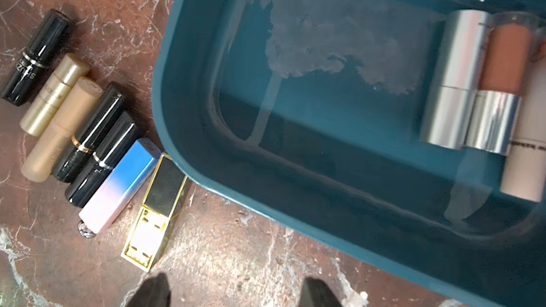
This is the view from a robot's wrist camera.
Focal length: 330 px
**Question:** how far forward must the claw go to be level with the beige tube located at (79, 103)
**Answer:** About 15.1 cm.

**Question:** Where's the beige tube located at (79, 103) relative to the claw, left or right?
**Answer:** Left.

